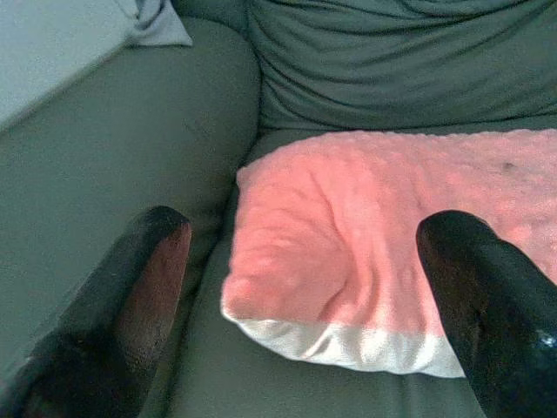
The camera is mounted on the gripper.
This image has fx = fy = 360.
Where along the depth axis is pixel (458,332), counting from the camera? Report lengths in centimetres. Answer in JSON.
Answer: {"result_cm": 8.0}
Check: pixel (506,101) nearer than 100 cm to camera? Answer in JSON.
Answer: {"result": true}
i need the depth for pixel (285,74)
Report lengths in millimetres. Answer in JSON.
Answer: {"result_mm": 531}
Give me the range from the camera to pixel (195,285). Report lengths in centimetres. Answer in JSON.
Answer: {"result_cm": 27.1}
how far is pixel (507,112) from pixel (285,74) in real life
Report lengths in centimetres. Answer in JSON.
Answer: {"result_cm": 33.3}
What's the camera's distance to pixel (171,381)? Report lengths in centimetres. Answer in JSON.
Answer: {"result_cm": 22.0}
